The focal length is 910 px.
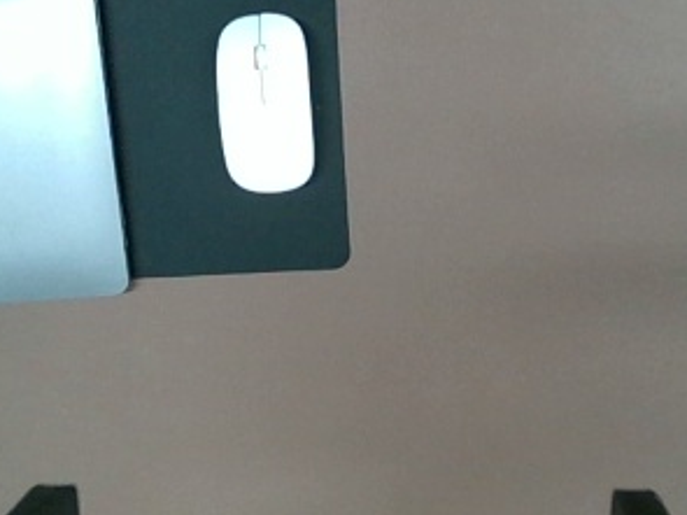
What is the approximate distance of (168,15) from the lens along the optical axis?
0.573 meters

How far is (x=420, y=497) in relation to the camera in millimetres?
640

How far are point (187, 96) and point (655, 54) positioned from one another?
0.996 feet

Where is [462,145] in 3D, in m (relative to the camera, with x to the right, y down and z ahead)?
(0.078, -0.073, 0.584)

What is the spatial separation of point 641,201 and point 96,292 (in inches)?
14.42

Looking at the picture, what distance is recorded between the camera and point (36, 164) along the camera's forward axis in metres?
0.594

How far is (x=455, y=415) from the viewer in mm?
625

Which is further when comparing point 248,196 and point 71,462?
point 71,462

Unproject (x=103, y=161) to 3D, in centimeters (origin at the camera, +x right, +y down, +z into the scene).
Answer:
(-15.4, -6.3, 59.1)

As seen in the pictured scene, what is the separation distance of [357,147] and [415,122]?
0.041 meters

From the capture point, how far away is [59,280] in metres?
0.612

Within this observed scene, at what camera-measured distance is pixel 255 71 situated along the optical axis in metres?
0.574

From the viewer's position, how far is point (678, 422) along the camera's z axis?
61.9 cm

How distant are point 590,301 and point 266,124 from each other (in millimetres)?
245

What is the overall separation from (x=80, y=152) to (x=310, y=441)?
0.248 m

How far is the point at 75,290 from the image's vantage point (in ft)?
2.012

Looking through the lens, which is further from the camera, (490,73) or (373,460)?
(373,460)

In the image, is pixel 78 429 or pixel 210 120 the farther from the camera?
pixel 78 429

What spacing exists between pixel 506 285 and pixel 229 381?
199 mm

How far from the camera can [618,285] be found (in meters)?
0.599

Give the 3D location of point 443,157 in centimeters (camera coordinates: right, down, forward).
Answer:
(6.6, -6.6, 58.6)
